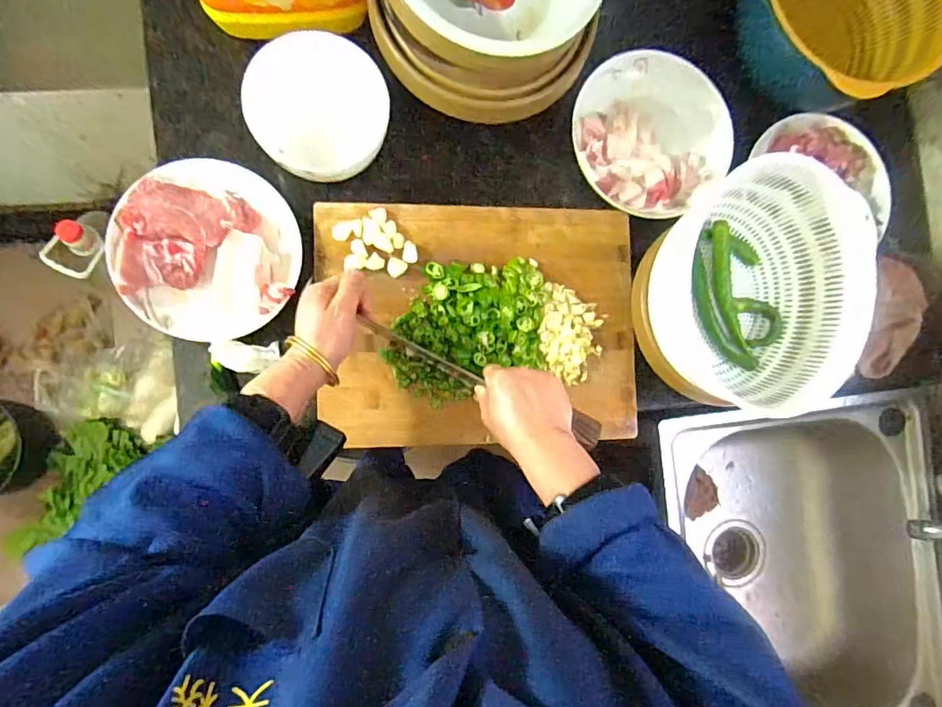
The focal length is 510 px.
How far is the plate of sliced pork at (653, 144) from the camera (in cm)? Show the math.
Edges: (649, 48), (649, 219)
Real size ≈ 21.0 cm
Size in pixels = 219 − 48 = 171 px
Distance from the camera = focal length × real size ÷ size in pixels = 510 × 21.0 ÷ 171 = 62.6 cm
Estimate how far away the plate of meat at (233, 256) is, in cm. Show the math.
Edges: (103, 251), (303, 251)
Real size ≈ 21.7 cm
Size in pixels = 303 − 103 = 200 px
Distance from the camera = focal length × real size ÷ size in pixels = 510 × 21.7 ÷ 200 = 55.3 cm
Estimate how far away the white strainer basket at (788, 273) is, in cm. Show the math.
Edges: (766, 153), (764, 417)
Real size ≈ 30.1 cm
Size in pixels = √((766 − 764)² + (417 − 153)²) = 264 px
Distance from the camera = focal length × real size ÷ size in pixels = 510 × 30.1 ÷ 264 = 58.1 cm
